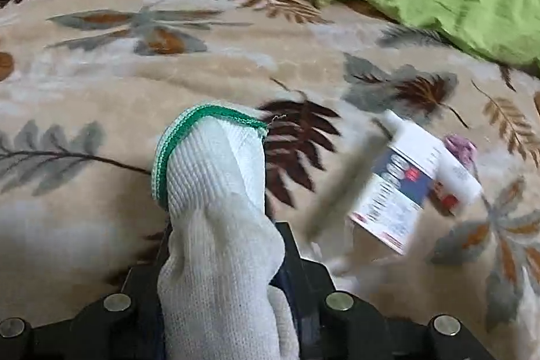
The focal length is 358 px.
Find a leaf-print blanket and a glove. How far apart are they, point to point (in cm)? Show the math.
Leaf-print blanket: pixel (9, 115), depth ≈ 20.8 cm
Glove: pixel (216, 254), depth ≈ 7.9 cm
Gap across the image ≈ 15.1 cm
Depth gap = 20.8 - 7.9 = 12.9 cm
Total distance = sqrt(gap across the image^2 + depth gap^2) = sqrt(15.1^2 + 12.9^2) = 19.9 cm
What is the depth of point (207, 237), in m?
0.08
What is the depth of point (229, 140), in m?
0.12
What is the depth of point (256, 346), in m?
0.07
